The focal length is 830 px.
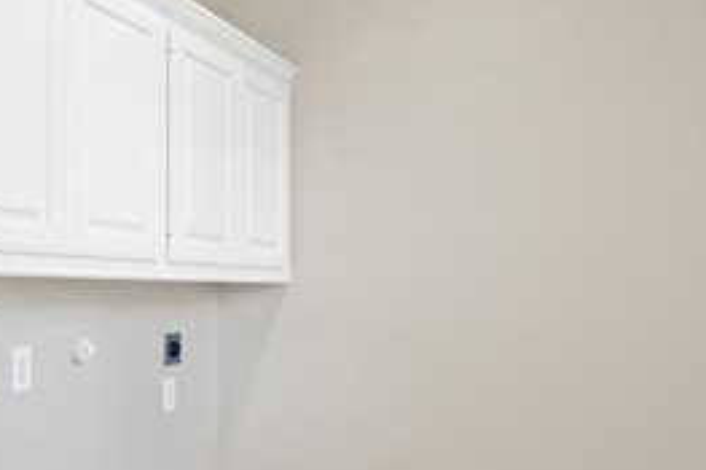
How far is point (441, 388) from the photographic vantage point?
2.94 meters

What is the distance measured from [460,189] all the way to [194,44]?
3.38 ft

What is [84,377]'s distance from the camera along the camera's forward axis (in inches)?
94.6

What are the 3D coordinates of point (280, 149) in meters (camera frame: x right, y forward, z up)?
(-0.28, 3.10, 0.31)

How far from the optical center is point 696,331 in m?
2.73

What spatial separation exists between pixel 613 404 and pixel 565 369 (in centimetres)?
17

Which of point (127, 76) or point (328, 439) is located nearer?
point (127, 76)

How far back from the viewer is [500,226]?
2916 mm

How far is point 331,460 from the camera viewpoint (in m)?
3.04

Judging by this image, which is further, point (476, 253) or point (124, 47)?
point (476, 253)

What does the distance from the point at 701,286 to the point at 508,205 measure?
59 cm

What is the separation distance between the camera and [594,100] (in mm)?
2863

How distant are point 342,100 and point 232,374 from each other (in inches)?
43.9

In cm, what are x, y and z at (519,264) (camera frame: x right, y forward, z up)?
(51, 289, -10)

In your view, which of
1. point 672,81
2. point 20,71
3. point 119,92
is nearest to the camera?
point 20,71

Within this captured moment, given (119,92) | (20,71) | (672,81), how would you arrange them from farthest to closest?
(672,81) → (119,92) → (20,71)

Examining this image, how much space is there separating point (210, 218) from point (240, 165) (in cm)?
28

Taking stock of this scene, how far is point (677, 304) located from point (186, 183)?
1.50 meters

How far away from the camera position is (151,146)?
2.27 m

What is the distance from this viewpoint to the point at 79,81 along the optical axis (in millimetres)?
1955

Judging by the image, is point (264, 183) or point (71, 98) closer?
point (71, 98)

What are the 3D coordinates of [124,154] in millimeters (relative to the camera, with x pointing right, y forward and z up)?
(-608, 2145, 217)

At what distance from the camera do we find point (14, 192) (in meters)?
1.70
